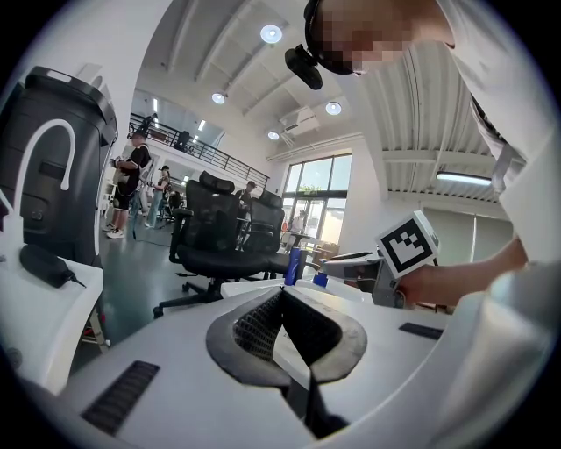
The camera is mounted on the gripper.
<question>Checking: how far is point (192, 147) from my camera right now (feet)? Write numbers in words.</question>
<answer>fifteen feet</answer>
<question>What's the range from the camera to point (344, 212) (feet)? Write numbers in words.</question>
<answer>fourteen feet</answer>
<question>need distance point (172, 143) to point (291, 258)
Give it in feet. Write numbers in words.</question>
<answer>twenty feet</answer>
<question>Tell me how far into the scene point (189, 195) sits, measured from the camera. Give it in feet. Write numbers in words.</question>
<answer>three feet</answer>
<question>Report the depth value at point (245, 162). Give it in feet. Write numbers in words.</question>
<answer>twenty feet</answer>
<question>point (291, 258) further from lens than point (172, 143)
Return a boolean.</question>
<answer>false</answer>
